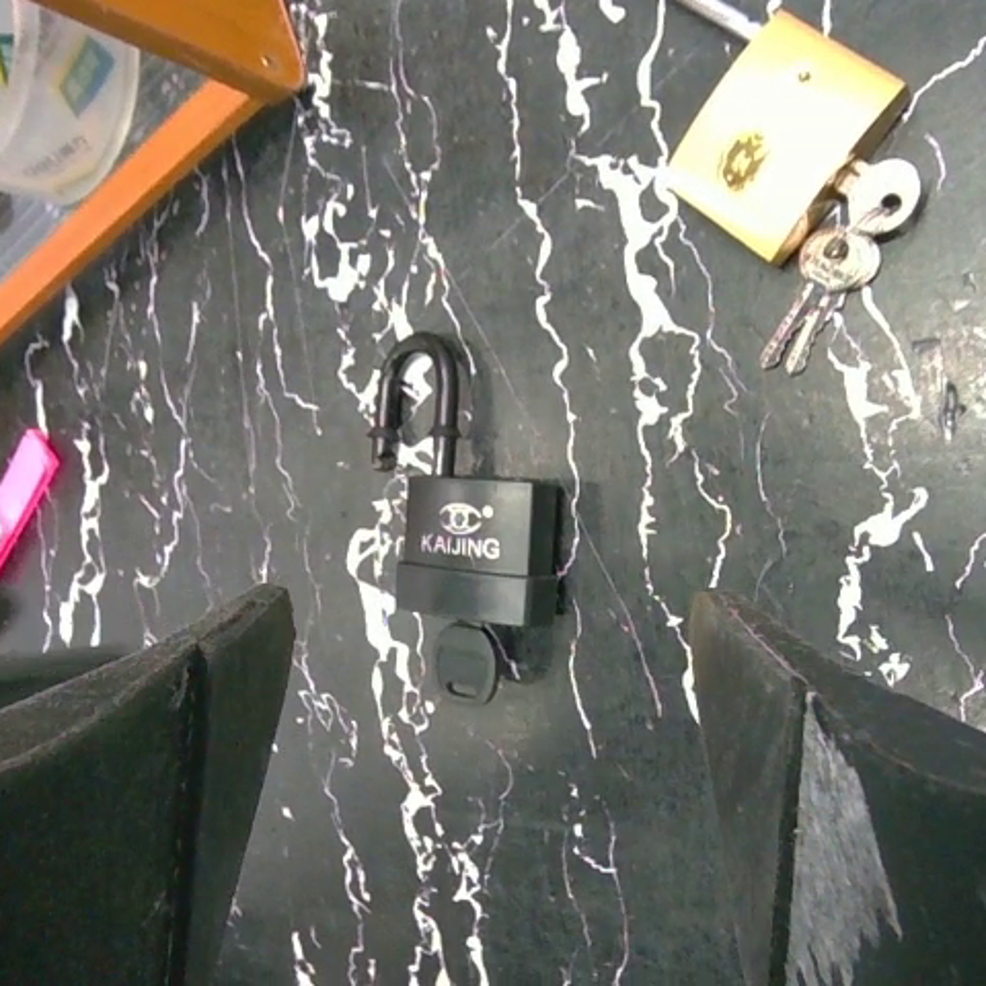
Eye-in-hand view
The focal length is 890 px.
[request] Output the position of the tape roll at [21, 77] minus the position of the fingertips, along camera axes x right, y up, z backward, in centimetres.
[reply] [-20.1, 19.1, -21.0]
